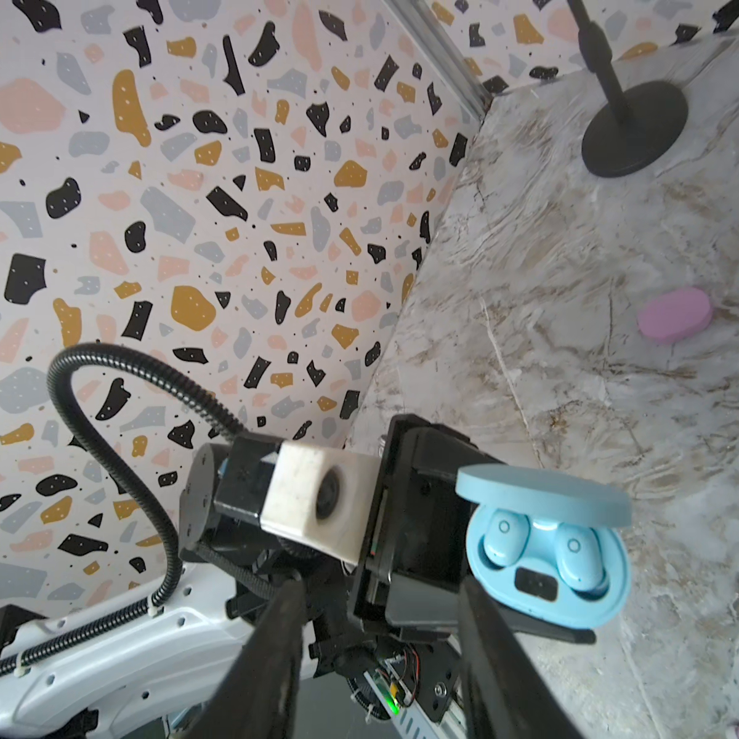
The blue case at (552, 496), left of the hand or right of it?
right
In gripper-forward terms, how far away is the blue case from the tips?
3.7 centimetres
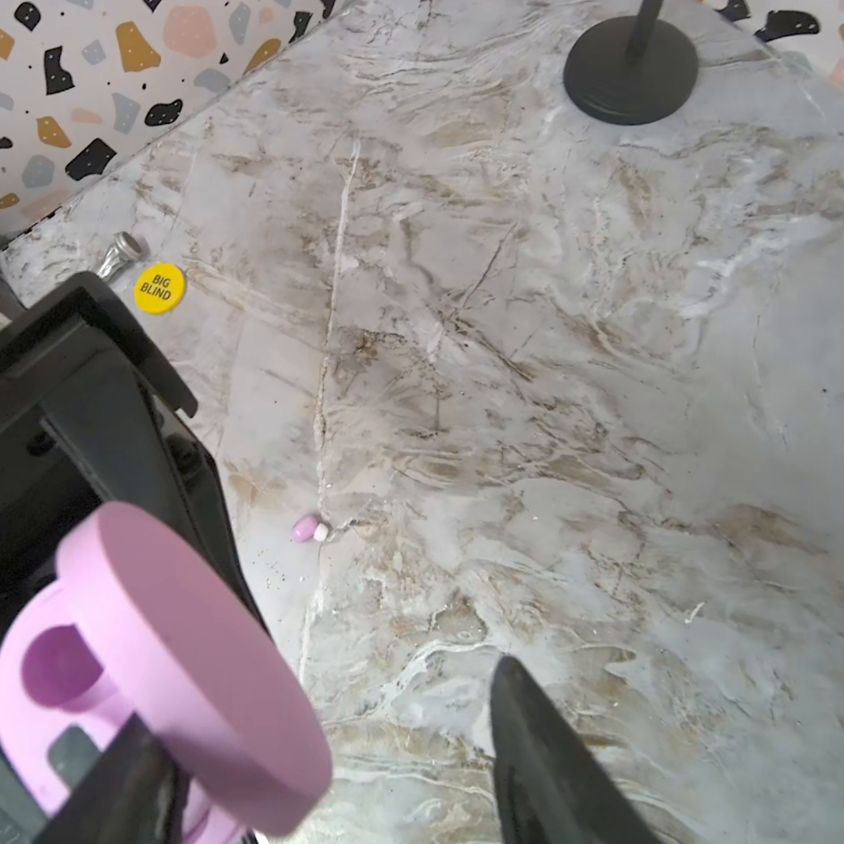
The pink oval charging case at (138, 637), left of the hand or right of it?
left
